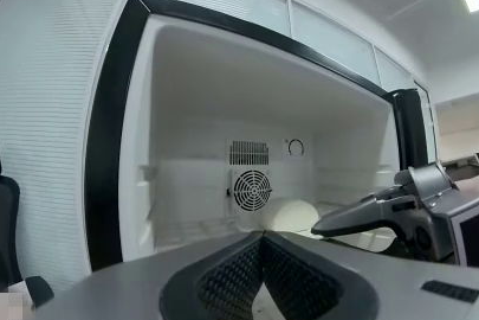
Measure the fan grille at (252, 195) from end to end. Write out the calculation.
Real span: about 8.1 cm
Opposite edges: (252, 170), (252, 211)
Apparent span = 211 - 170 = 41 px
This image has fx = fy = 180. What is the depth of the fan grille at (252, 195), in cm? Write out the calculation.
Depth = focal length * real span / apparent span = 180 * 8.1 / 41 = 35.6 cm
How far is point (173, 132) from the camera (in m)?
0.287
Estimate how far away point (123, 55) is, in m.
0.089
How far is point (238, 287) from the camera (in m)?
0.079
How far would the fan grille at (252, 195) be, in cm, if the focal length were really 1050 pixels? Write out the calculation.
Depth = focal length * real span / apparent span = 1050 * 8.1 / 41 = 207.4 cm
